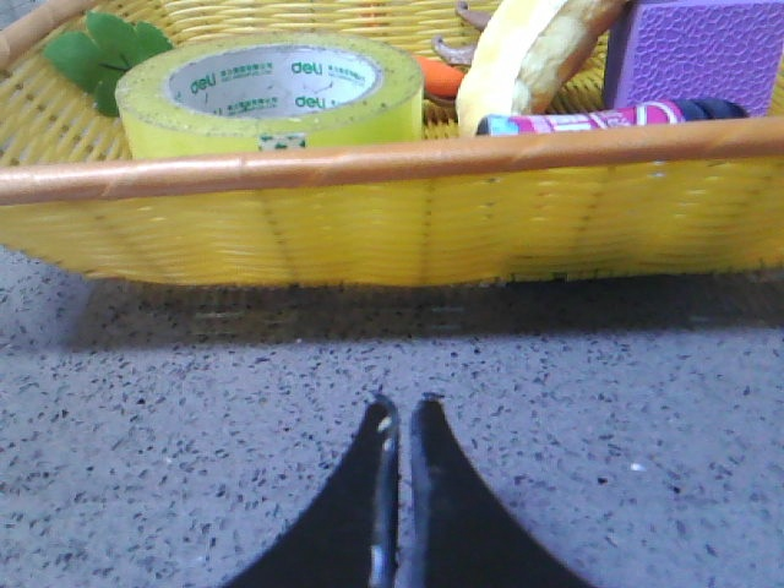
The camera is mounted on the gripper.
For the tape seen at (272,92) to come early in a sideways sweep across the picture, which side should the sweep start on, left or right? Left
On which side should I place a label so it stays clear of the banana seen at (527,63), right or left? Left
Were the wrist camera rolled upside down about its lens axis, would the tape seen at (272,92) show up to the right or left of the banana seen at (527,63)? Right
